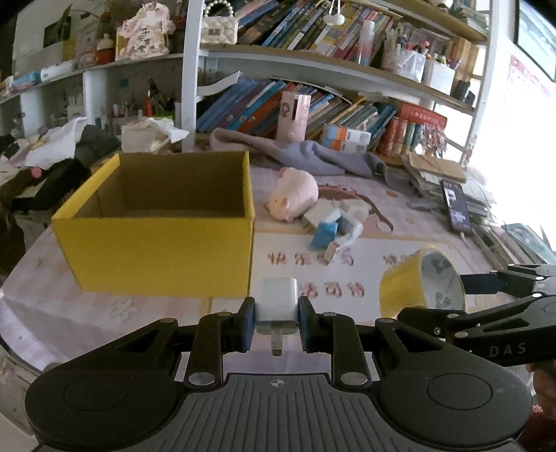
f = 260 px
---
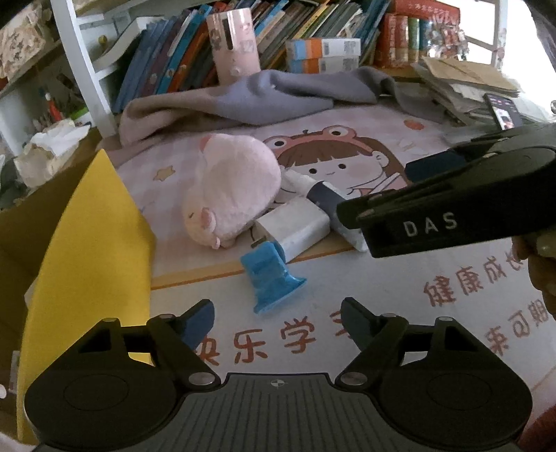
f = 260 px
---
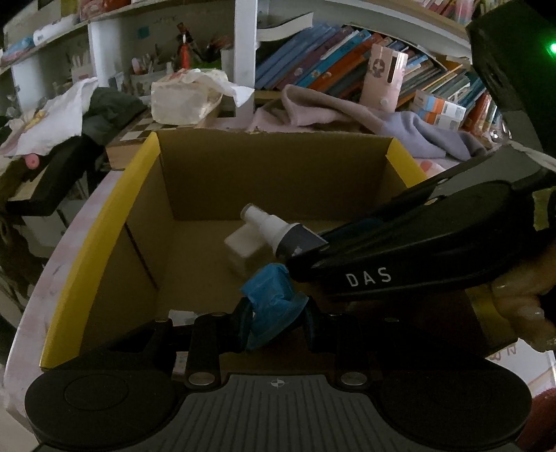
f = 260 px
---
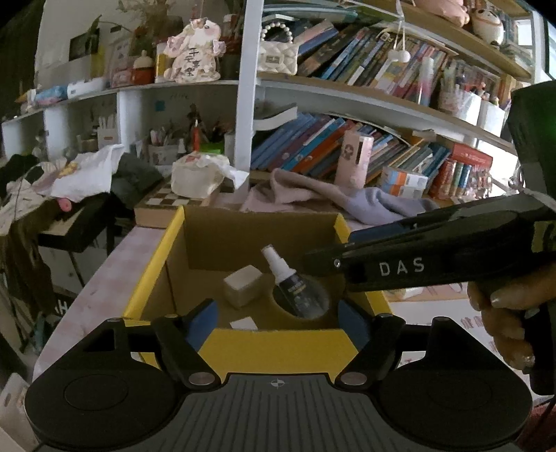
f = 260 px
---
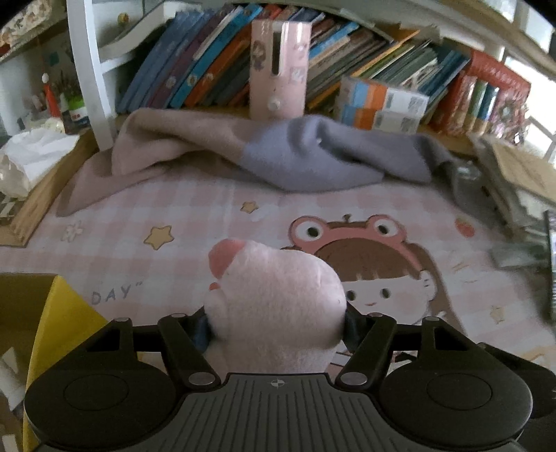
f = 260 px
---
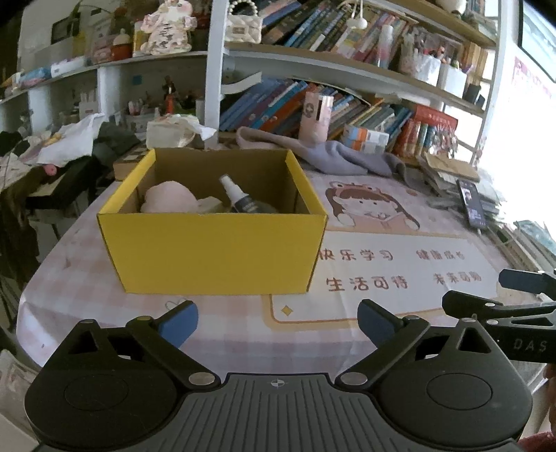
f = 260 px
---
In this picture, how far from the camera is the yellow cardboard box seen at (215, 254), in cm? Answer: around 27.1 centimetres
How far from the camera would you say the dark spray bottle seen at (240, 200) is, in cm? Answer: around 37.8 centimetres
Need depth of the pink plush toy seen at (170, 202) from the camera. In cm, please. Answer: around 31.9 centimetres
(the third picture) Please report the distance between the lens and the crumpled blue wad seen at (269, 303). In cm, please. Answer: around 13.5 centimetres
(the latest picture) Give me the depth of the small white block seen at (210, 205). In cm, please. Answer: around 40.3 centimetres
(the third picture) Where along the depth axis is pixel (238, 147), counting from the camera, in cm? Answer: around 23.1 centimetres
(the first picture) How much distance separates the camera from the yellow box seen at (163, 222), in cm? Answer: around 23.8 centimetres
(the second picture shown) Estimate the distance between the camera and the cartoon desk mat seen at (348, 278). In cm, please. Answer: around 21.0 centimetres
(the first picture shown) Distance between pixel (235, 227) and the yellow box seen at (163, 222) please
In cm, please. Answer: around 7.3 centimetres
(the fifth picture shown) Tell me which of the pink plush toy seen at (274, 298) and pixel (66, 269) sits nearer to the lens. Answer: the pink plush toy seen at (274, 298)
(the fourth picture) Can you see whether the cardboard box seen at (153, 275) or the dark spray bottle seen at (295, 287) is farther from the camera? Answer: the dark spray bottle
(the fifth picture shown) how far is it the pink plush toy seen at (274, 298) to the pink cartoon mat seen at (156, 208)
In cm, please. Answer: around 25.3 centimetres
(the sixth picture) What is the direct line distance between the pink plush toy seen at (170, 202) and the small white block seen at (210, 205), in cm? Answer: around 9.0 centimetres
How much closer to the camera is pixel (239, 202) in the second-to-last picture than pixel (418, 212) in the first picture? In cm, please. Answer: 29.0 centimetres
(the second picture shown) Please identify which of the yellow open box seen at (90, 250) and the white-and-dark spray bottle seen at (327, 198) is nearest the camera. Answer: the yellow open box
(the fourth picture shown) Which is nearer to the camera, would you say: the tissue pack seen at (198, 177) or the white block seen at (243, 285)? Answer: the white block
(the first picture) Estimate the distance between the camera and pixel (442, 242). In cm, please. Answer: around 50.7 centimetres
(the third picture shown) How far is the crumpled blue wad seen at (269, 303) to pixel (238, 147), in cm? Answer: around 15.8 centimetres
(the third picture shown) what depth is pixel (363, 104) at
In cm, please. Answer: around 51.8 centimetres
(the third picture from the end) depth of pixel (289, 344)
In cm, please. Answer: around 20.4 centimetres
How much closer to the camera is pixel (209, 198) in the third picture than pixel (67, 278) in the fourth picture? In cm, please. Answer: 71.3 centimetres
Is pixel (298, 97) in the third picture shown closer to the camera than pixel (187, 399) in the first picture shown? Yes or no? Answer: no
